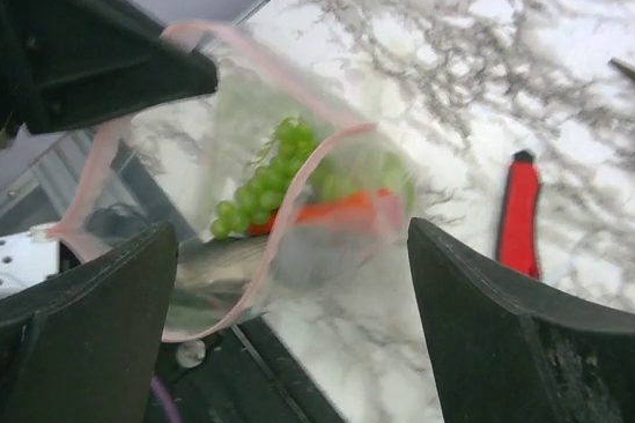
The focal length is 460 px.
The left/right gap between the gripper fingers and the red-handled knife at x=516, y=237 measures 0.20 meters to the right.
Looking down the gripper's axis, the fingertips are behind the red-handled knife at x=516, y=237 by 0.14 meters.
